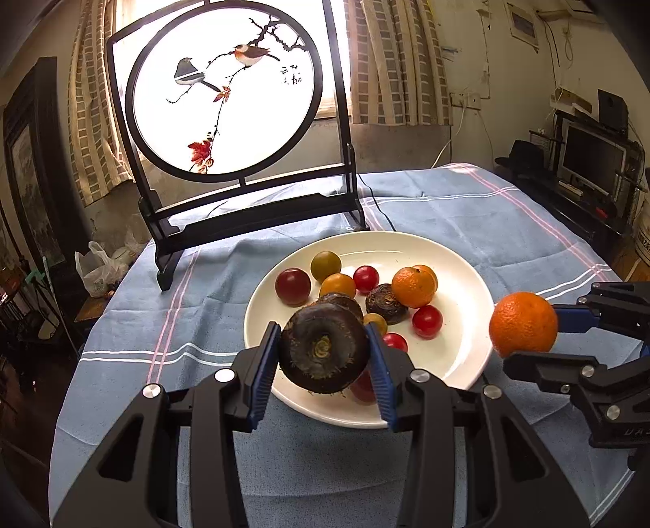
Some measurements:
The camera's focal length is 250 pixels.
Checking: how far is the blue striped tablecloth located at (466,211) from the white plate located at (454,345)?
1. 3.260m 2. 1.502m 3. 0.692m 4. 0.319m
4
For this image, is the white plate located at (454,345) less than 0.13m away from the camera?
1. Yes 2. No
2
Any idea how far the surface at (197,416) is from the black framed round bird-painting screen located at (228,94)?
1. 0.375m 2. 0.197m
1
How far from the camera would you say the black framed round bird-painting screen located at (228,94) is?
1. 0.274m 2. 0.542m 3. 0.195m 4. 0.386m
1
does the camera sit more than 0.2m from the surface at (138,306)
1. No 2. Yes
2
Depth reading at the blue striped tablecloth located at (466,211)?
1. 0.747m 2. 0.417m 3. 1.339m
2
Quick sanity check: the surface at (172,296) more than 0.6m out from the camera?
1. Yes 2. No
2
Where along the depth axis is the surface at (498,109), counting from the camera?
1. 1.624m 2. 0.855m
2
